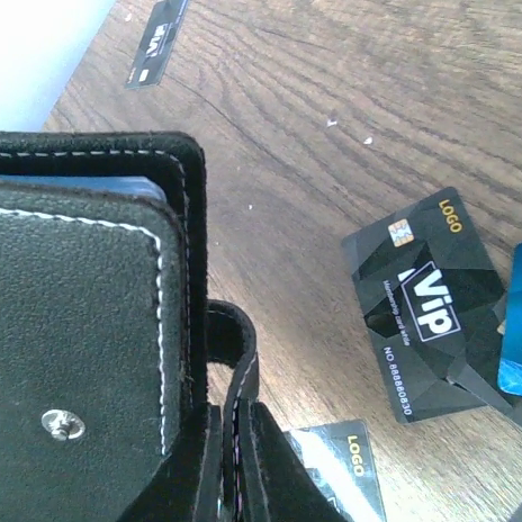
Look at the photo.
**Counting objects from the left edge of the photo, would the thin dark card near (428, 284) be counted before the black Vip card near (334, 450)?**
No.

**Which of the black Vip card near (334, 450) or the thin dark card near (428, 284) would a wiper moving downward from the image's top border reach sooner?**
The thin dark card.

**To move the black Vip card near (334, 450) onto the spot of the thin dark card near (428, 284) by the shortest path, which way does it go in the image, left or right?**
Right.

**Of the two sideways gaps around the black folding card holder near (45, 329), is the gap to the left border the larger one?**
No.

